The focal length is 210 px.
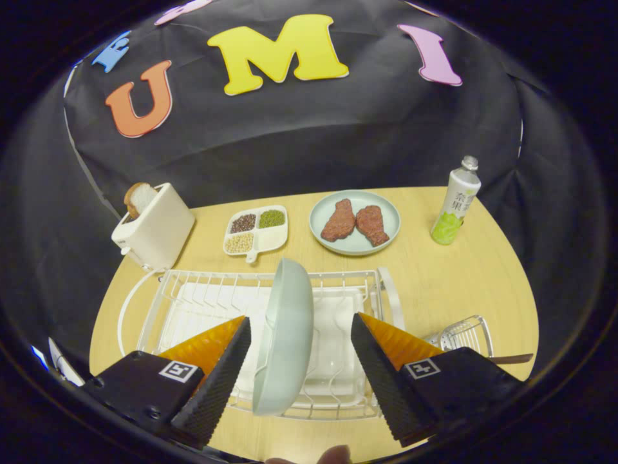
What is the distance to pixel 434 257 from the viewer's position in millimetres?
375

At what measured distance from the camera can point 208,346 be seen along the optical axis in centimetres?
8.9

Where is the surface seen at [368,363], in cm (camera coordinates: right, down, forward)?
(3.5, 8.5, 9.2)

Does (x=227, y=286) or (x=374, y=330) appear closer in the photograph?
(x=374, y=330)

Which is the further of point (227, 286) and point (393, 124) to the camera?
point (393, 124)

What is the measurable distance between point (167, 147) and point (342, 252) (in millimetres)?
650

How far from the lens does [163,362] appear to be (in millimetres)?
56

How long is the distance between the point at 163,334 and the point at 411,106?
909mm

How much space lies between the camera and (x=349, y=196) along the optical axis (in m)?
0.544

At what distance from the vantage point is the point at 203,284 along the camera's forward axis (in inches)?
14.71

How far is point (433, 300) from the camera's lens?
0.303 meters

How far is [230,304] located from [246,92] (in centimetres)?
59.7

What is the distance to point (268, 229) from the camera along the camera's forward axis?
1.614 feet

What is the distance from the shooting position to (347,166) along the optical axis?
0.627m

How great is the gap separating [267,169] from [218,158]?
0.545ft

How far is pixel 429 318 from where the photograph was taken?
27.9cm

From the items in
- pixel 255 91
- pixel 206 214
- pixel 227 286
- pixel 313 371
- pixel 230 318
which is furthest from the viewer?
pixel 206 214

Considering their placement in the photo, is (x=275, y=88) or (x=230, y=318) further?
(x=275, y=88)

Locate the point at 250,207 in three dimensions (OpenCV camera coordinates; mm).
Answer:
(-170, -82, 590)

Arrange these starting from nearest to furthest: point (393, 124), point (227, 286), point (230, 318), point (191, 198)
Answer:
point (230, 318)
point (227, 286)
point (393, 124)
point (191, 198)

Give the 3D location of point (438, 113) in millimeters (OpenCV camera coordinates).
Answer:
(417, -436, 447)

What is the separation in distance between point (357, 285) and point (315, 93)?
0.547 m

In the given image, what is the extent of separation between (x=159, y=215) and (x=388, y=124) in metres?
0.680
